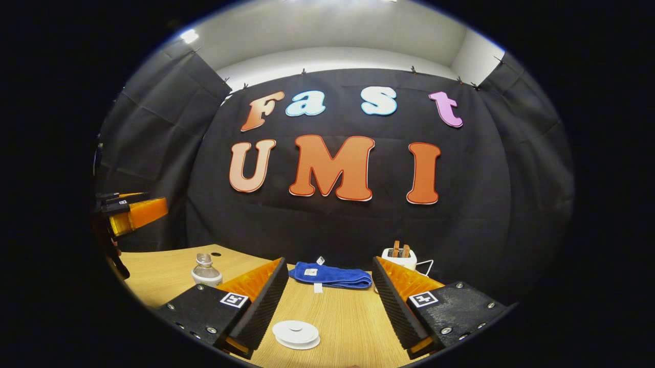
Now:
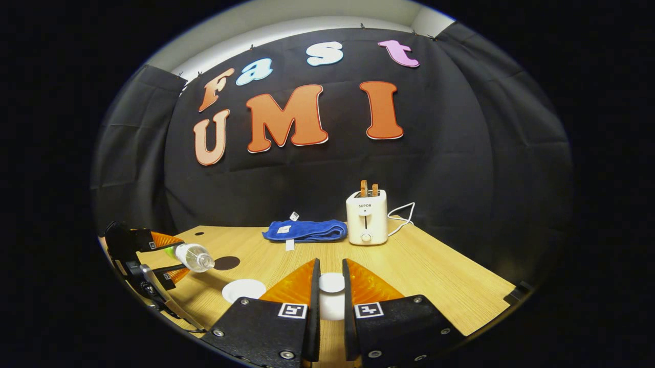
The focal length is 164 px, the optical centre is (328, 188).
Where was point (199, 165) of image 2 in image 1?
[232, 188]
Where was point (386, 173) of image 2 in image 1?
[415, 234]
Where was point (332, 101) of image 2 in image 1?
[381, 159]
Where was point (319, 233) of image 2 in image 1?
[348, 281]
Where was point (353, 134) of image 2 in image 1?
[394, 195]
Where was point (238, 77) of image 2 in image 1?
[288, 106]
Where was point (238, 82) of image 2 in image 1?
[288, 111]
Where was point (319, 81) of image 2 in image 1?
[371, 133]
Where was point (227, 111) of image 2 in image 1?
[273, 142]
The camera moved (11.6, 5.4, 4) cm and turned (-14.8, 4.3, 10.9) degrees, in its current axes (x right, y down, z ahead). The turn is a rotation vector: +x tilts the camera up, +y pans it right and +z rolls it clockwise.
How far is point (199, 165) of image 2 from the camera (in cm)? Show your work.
Match in image 1: (232, 188)
Lens distortion: too large to triangulate
Depth by eye ≈ 70.5 cm
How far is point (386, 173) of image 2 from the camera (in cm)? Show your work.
Match in image 1: (415, 234)
Lens distortion: too large to triangulate
Depth by eye ≈ 61.7 cm
